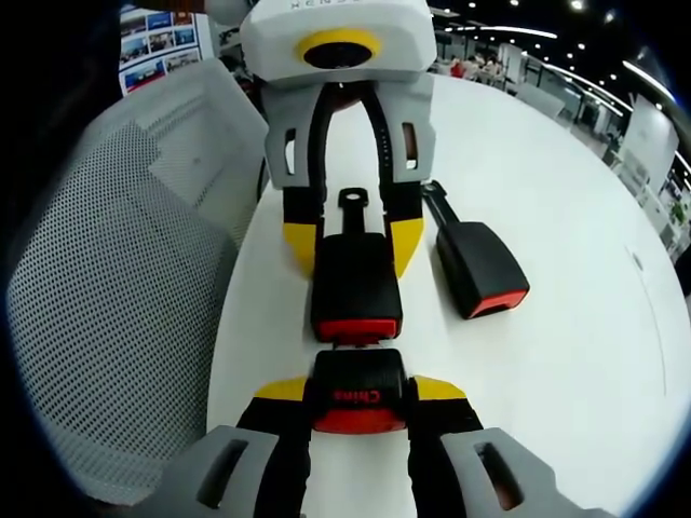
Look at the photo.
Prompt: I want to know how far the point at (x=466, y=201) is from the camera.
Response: The depth is 22.5 centimetres.

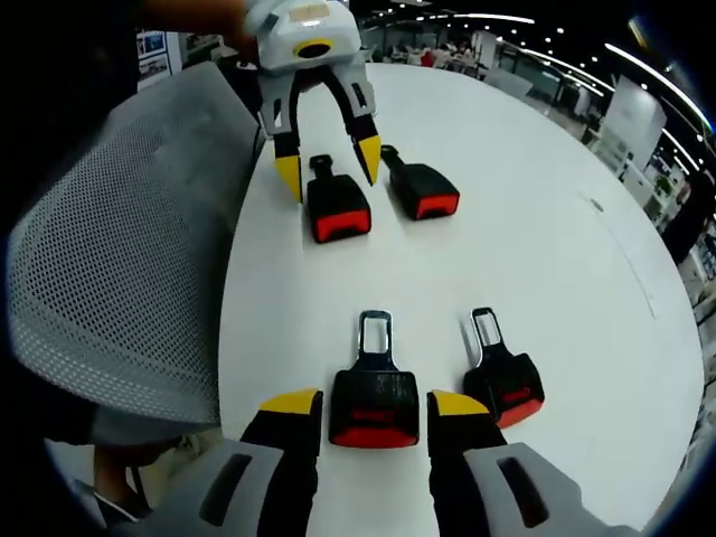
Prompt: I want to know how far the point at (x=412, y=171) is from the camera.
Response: The depth is 22.9 centimetres.

